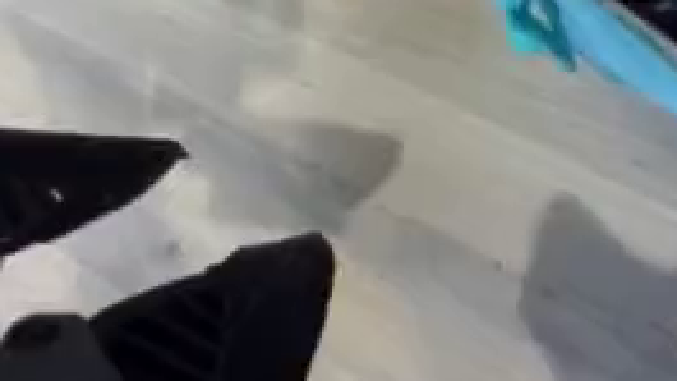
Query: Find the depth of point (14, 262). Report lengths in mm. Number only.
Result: 479
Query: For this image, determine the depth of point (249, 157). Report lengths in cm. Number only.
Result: 39.6
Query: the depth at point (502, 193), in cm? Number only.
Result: 33.2
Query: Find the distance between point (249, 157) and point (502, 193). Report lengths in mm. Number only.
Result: 114
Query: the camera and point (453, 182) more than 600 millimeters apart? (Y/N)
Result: N.
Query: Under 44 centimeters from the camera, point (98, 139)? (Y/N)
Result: Y.
